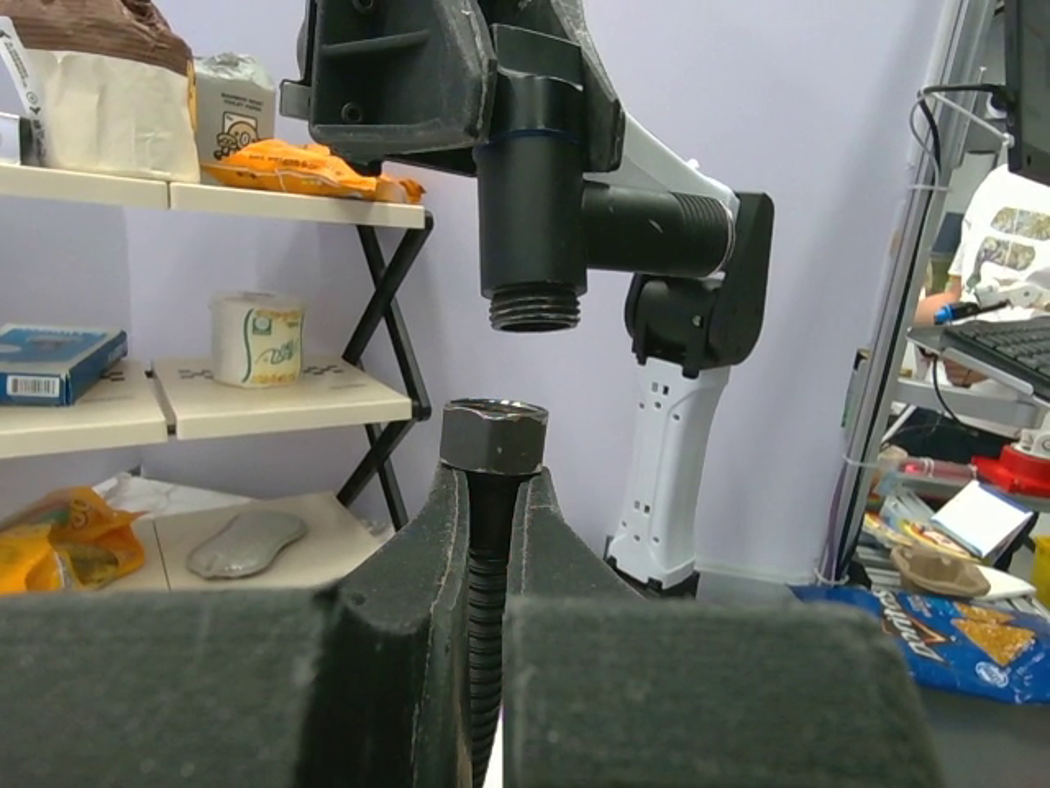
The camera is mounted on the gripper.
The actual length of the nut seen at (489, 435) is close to 0.9 in.
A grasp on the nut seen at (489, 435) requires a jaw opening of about 0.6 in.
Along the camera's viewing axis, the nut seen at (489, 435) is 5.1 in out.
